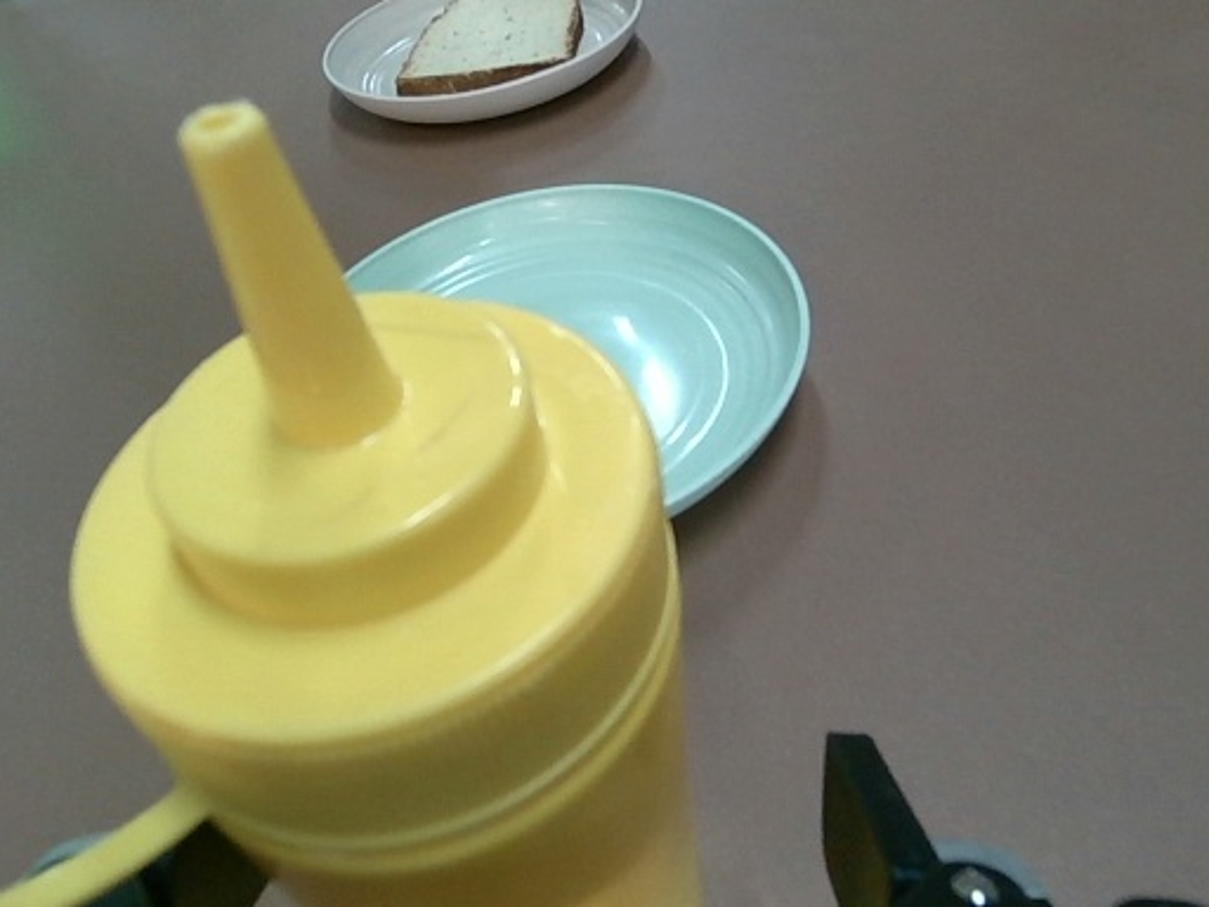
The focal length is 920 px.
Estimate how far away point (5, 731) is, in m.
0.28
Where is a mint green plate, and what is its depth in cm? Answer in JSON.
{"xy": [678, 286], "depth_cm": 37.1}
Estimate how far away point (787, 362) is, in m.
0.32
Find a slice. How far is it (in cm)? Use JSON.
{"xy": [506, 31], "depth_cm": 56.3}
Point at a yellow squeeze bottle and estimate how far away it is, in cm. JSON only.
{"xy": [378, 603], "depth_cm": 7.7}
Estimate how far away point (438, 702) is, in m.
0.07
